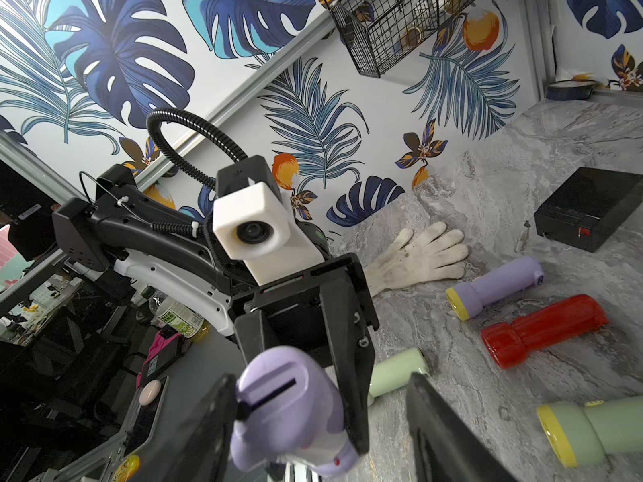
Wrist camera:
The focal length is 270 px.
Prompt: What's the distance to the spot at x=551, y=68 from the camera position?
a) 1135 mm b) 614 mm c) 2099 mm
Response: b

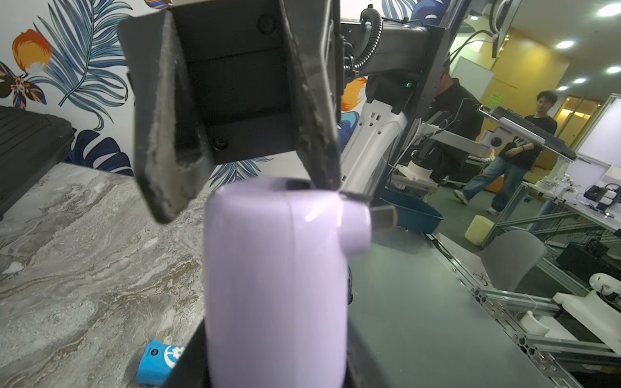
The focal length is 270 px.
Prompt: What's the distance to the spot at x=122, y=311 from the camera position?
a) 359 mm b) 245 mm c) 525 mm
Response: a

